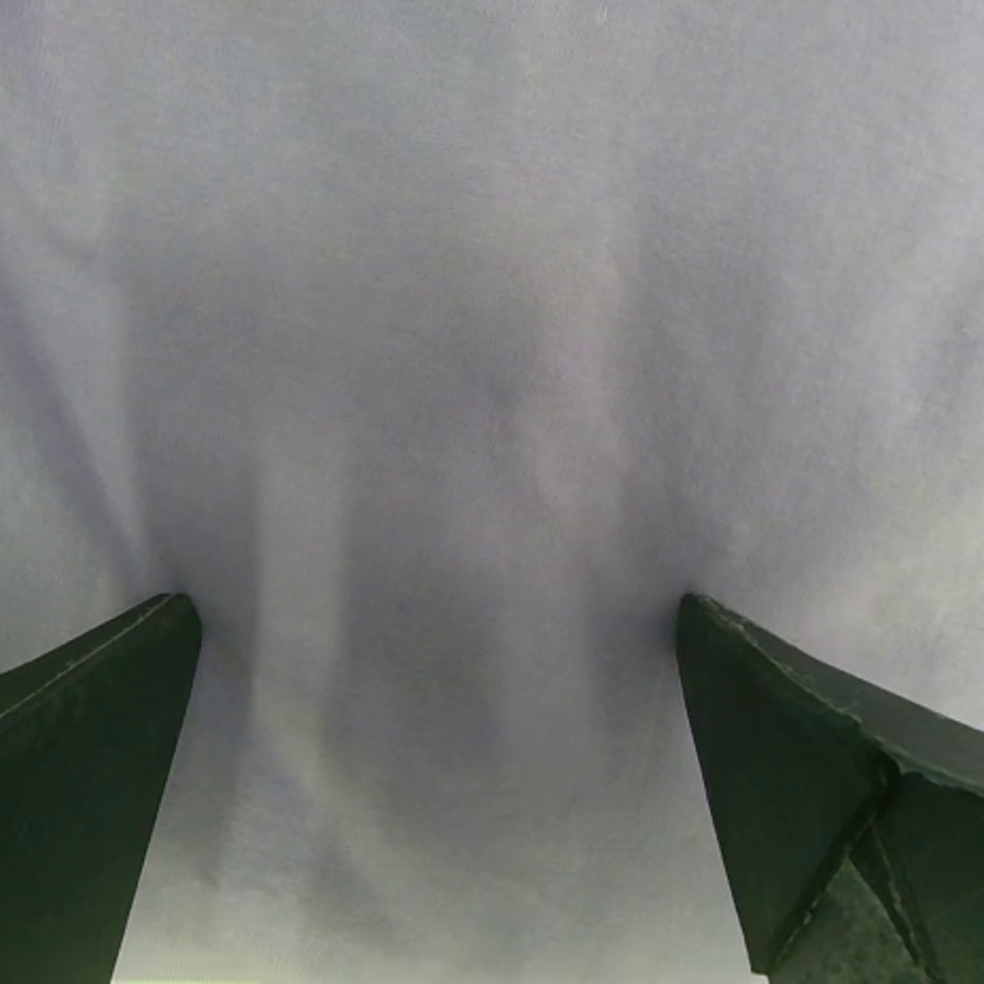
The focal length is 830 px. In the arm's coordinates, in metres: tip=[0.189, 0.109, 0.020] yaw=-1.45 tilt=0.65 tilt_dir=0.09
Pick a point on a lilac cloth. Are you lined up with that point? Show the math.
Lilac cloth: at (465, 285)
Spot straight below the gripper: (432, 618)
Gap right in the picture ≈ 0.005 m
Gap up in the picture ≈ 0.059 m
Picture right, in the arm's axes = (cos(yaw), sin(yaw)) = (cos(-1.45), sin(-1.45)) = (0.121, -0.993)
Picture up, in the arm's axes = (-sin(yaw), cos(yaw)) = (0.993, 0.121)
Move = gap right × picture right + gap up × picture up = 0.005 × (0.121, -0.993) + 0.059 × (0.993, 0.121) = (0.059, 0.002) m
New position = tip + move = (0.189, 0.109) + (0.059, 0.002) = (0.248, 0.111) m
Length of the move = √(0.059² + 0.002²) = 0.059 m
Lined up (within 0.02 m)? 0.059 ≥ 0.02, so no
